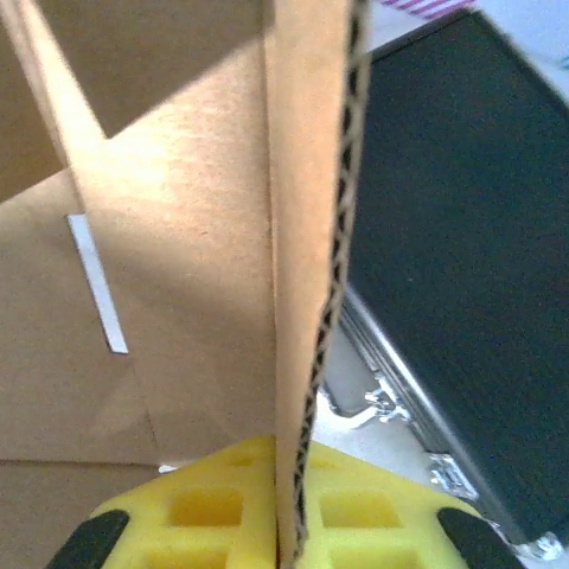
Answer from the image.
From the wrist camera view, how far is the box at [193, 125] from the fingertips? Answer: around 6.5 cm
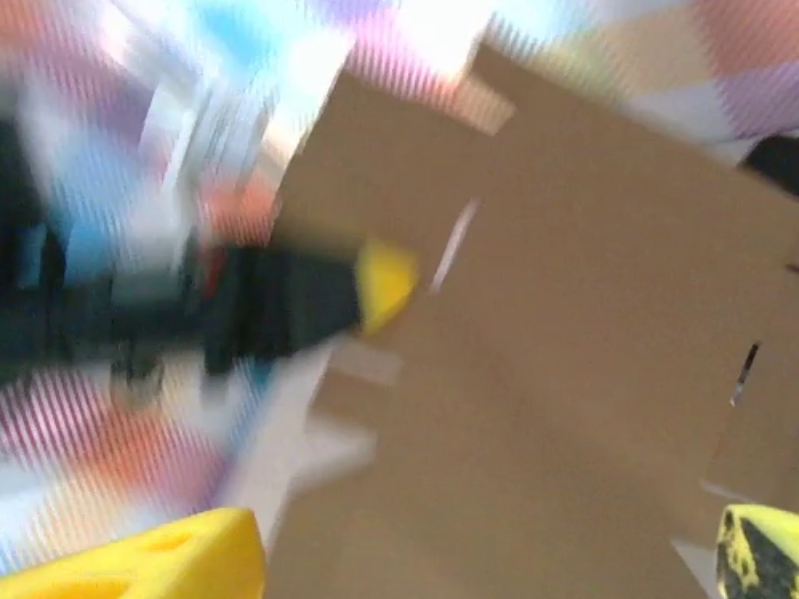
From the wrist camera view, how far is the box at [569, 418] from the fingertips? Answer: around 24.4 cm
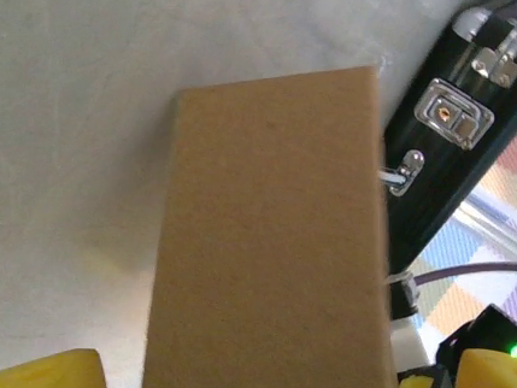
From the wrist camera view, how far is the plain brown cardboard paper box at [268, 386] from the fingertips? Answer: around 2.5 cm
